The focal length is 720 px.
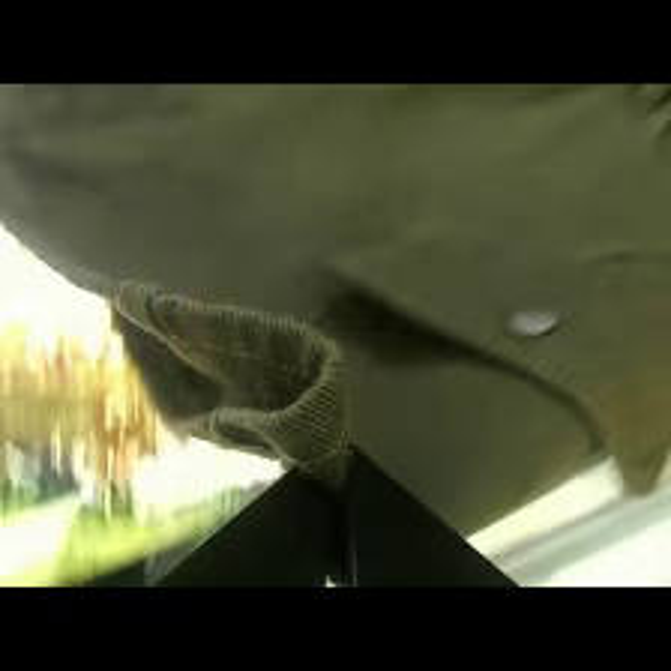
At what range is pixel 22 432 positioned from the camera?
335mm
